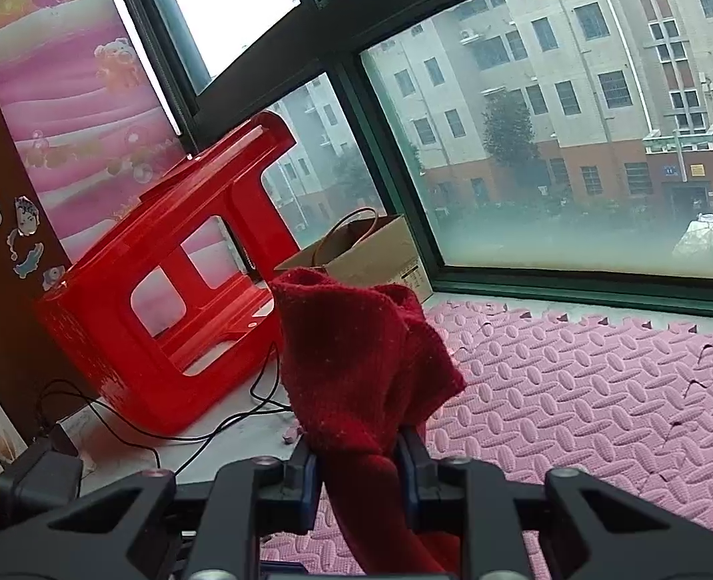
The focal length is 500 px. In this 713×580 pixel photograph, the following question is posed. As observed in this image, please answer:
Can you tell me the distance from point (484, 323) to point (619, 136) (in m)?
0.290

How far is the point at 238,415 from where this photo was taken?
26.93 inches

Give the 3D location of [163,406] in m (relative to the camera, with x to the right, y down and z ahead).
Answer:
(-0.286, 0.169, 0.681)

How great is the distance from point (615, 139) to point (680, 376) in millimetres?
271

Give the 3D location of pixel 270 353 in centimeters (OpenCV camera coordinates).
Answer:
(-14.4, 10.4, 81.6)

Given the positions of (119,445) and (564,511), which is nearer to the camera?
(564,511)

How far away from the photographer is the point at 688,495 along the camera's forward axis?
272 millimetres

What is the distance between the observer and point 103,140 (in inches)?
42.41

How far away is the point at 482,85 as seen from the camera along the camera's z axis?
58.7 centimetres

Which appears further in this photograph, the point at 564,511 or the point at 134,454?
the point at 134,454

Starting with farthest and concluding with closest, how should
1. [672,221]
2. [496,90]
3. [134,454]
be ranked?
1. [134,454]
2. [496,90]
3. [672,221]

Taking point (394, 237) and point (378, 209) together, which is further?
point (378, 209)

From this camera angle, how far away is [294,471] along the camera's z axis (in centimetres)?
9.9

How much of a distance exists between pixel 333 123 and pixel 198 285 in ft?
1.590

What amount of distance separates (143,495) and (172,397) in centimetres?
66.8

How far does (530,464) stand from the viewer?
1.242ft

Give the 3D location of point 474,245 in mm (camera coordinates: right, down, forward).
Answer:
(183, -70, 756)

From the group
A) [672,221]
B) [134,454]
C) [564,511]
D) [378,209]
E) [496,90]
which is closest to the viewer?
[564,511]

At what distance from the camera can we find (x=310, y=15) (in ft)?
2.268

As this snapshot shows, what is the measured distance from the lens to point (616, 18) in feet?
1.327

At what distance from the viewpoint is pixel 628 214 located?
0.524m

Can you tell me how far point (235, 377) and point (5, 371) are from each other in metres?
0.591

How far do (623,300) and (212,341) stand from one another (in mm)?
773
